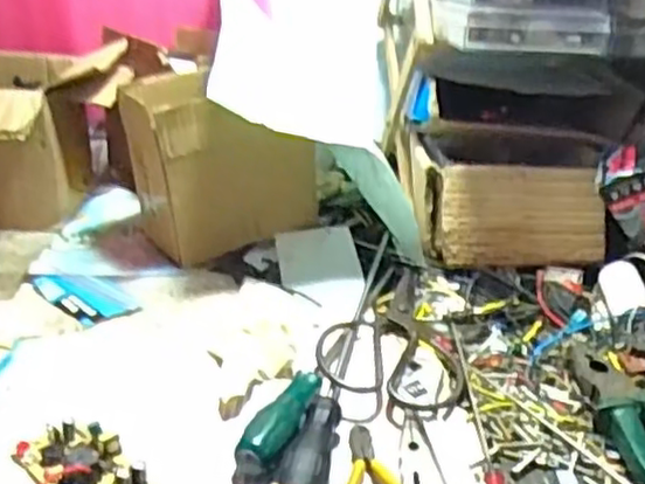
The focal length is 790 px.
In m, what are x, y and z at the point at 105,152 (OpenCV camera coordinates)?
(-0.245, -0.101, 0.902)

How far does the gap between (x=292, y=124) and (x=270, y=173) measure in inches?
4.01

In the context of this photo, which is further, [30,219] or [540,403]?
[30,219]

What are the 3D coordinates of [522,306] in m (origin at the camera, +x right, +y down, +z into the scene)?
(0.160, 0.052, 0.632)

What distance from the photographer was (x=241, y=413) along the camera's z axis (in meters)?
0.530

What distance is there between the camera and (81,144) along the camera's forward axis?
2.717 ft

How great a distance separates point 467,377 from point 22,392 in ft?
1.008

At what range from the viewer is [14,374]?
56.3cm

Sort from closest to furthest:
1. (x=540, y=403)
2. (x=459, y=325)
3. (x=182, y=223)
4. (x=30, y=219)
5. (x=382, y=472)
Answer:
(x=382, y=472) < (x=540, y=403) < (x=459, y=325) < (x=182, y=223) < (x=30, y=219)

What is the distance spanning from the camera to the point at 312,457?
1.487ft

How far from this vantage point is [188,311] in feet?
2.104

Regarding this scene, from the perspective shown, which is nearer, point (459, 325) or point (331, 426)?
point (331, 426)

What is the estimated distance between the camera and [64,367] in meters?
0.571

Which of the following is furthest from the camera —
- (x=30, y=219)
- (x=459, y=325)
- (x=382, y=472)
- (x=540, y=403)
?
(x=30, y=219)

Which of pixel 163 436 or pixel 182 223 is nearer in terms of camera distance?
pixel 163 436

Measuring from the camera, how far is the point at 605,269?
0.658 meters

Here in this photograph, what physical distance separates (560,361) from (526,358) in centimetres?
2.4

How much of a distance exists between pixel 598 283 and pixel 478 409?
0.200 m

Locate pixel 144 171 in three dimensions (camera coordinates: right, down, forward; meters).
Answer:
(-0.156, -0.062, 0.698)

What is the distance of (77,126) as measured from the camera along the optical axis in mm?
806

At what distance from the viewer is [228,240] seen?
0.720m

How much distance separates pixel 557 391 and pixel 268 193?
0.309 metres

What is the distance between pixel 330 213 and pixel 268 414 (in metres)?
0.334
